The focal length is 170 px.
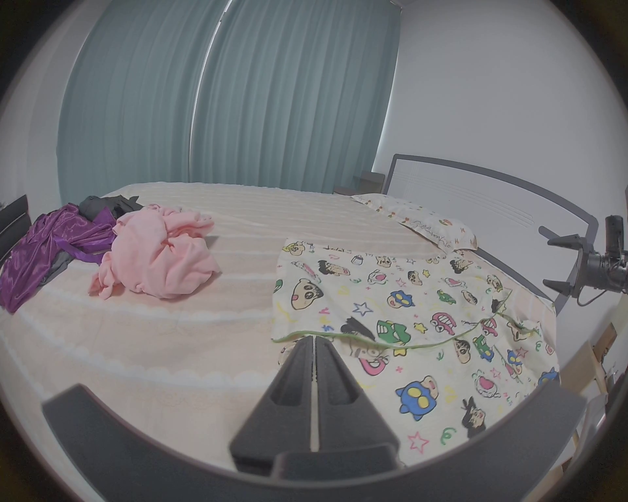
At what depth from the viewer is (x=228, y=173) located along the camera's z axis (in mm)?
1206

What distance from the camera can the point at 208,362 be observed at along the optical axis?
0.125 metres

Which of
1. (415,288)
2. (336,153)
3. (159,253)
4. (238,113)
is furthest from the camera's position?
(336,153)

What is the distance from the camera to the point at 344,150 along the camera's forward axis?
1462 mm

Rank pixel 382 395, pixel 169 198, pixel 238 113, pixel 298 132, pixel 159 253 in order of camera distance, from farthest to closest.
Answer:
pixel 298 132, pixel 238 113, pixel 169 198, pixel 159 253, pixel 382 395

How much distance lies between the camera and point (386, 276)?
0.309 metres

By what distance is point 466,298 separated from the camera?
10.18 inches

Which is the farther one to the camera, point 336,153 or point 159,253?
point 336,153

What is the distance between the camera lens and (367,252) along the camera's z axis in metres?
0.414

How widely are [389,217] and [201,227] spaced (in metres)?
0.840

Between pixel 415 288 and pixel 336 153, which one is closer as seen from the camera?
pixel 415 288

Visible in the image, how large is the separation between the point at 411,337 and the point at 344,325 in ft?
0.338

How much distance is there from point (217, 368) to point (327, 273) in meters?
0.213

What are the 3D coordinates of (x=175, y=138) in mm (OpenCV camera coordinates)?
(-1039, -855, 910)

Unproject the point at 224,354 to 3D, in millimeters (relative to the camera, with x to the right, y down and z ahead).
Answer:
(-86, 101, 138)

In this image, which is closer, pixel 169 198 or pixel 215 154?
pixel 169 198

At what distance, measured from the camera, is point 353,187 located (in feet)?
5.587

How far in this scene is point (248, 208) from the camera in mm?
570

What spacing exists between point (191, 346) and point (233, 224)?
0.343 meters

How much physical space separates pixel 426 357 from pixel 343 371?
17.8 cm

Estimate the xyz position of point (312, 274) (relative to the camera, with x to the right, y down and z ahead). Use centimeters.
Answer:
(-0.1, 3.7, 26.4)

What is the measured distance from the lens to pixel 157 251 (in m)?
0.162

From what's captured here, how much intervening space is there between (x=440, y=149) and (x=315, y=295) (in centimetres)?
132.3
